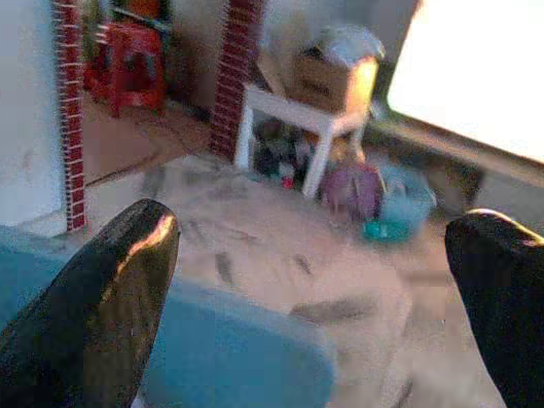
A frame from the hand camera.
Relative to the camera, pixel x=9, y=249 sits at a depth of 36.1 centimetres.
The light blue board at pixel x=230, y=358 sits 33.9 centimetres from the camera.
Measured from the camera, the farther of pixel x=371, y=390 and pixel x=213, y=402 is pixel x=371, y=390.
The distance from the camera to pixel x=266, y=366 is 33.3 centimetres.
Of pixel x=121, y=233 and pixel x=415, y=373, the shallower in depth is pixel x=121, y=233.
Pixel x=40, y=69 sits 107.3 centimetres from the camera.
